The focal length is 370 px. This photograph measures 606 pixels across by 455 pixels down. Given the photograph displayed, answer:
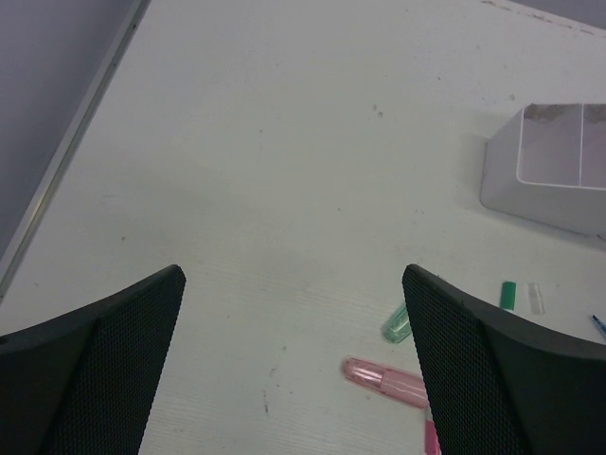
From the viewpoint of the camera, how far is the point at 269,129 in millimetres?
417

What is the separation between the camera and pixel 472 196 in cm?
42.3

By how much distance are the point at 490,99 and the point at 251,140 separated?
0.31 m

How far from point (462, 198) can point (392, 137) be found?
0.349 feet

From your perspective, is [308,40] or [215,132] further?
[308,40]

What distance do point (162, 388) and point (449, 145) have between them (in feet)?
1.32

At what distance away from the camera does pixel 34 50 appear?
36.0cm

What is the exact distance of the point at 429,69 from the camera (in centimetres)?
46.5

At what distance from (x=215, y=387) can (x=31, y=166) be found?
304 millimetres

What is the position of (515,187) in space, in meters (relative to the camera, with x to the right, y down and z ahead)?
(0.205, -0.043, 0.364)

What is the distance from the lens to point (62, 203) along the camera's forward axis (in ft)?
1.21

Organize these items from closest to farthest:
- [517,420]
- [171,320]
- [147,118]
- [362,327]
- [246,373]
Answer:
[517,420] < [171,320] < [246,373] < [362,327] < [147,118]

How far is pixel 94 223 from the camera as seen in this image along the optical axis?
0.37 m

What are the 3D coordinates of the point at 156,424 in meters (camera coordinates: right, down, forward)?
(-0.136, 0.173, 0.326)

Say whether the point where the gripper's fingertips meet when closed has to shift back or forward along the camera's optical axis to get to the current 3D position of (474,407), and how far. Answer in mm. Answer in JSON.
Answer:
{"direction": "back", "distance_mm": 59}

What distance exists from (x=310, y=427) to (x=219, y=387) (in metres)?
0.09

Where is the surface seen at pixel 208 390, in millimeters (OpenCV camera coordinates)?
(-92, 147, 338)

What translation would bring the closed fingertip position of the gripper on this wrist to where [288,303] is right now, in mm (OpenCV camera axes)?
(-12, 48, 219)

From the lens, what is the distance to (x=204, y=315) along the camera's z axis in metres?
0.35

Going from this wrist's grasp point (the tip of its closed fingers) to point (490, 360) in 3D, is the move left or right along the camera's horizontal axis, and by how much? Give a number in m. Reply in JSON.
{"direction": "right", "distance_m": 0.049}

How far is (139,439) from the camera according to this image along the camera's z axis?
11.3 centimetres

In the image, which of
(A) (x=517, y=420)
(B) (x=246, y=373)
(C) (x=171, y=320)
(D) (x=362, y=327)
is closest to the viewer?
(A) (x=517, y=420)

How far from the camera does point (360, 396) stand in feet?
1.15

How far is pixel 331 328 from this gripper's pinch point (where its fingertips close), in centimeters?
23.1

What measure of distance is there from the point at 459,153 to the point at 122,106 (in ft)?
1.28

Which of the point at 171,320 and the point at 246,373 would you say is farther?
the point at 246,373

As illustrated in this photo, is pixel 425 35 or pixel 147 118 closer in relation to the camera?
pixel 147 118
